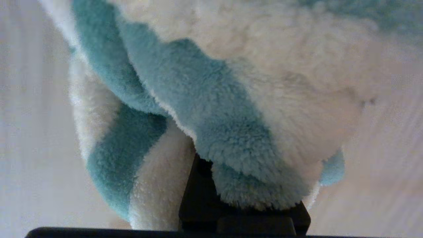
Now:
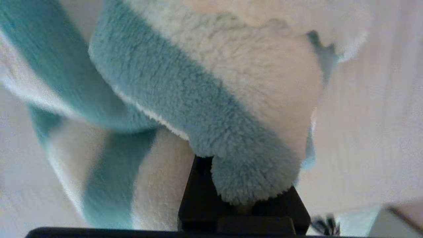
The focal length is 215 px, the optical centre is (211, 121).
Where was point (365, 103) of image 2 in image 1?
out of view
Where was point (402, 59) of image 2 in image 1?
out of view
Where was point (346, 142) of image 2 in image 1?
out of view
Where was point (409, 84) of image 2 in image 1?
out of view
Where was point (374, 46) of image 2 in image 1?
out of view
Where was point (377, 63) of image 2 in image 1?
out of view
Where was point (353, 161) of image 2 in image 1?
out of view
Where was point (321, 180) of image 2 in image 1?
out of view
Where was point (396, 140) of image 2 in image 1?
out of view
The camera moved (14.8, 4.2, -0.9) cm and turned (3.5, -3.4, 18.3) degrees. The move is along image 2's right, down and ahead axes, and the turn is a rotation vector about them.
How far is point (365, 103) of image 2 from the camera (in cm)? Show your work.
In image 1: out of view, so can't triangulate
Depth by eye: about 16.9 cm
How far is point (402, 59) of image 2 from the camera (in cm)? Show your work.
In image 1: out of view, so can't triangulate
Depth by eye: about 16.2 cm
